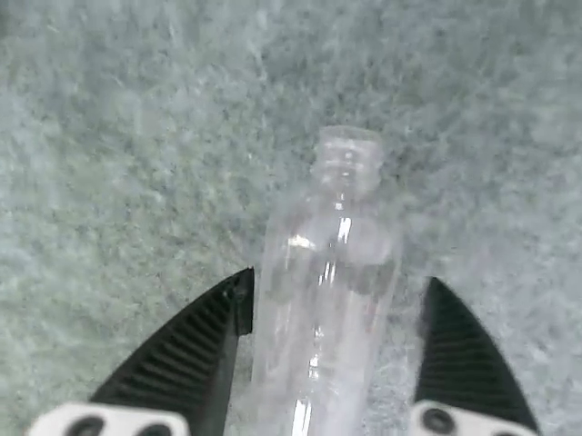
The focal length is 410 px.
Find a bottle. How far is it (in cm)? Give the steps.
Pixel: (330, 268)
Opposite edges: (261, 274), (391, 294)
Size in pixels = sqrt((391 - 261)**2 + (294 - 274)**2) = 132 px
Actual size ~ 5.0 cm
Distance = focal length * actual size / size in pixels = 410 * 5.0 / 132 = 15.5 cm
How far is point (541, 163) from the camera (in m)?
0.134
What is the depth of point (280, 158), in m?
0.135
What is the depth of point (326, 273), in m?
0.147
